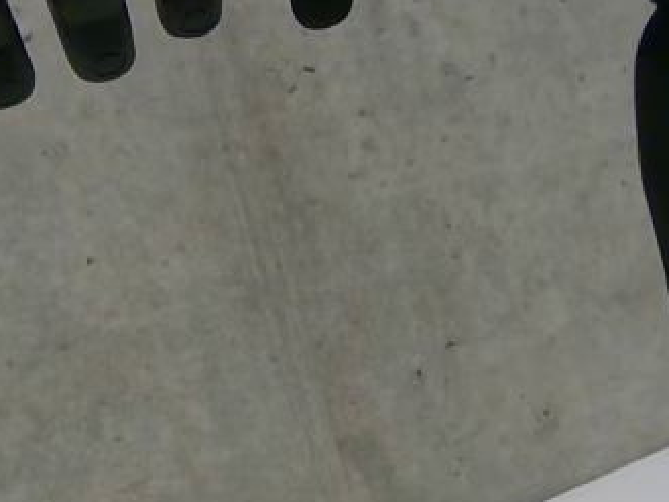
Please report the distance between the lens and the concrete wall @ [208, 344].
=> 0.687 m
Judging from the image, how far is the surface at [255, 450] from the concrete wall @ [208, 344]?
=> 0.105 m
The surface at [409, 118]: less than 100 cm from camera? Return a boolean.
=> true
